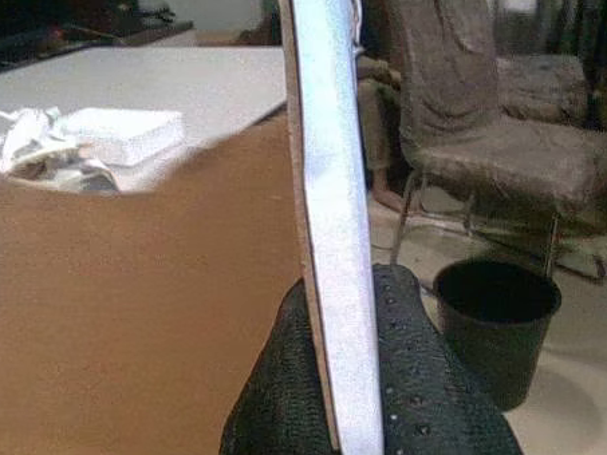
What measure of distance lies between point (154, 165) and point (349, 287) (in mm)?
521

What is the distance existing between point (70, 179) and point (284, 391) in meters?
0.496

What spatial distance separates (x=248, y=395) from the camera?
0.065 metres

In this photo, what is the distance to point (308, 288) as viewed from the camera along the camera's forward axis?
2.38 inches

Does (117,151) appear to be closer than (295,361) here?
No

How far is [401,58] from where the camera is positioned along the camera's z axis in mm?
1247

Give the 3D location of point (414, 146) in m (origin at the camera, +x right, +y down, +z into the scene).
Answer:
(0.272, -0.196, 1.345)

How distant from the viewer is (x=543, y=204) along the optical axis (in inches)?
45.93

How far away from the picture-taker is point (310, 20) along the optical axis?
6.5 centimetres

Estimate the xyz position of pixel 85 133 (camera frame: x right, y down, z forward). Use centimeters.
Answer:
(-23.2, -10.0, 57.9)

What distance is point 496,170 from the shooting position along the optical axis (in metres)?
1.235

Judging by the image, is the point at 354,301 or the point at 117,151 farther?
the point at 117,151

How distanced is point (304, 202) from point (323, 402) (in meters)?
0.022

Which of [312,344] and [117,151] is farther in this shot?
[117,151]

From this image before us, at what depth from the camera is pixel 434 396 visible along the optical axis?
6.0cm

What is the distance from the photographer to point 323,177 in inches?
2.41

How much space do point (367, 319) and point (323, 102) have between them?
26mm

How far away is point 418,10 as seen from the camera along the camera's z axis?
3.977 feet

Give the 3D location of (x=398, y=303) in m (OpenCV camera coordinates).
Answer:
(0.013, 0.011, 0.075)
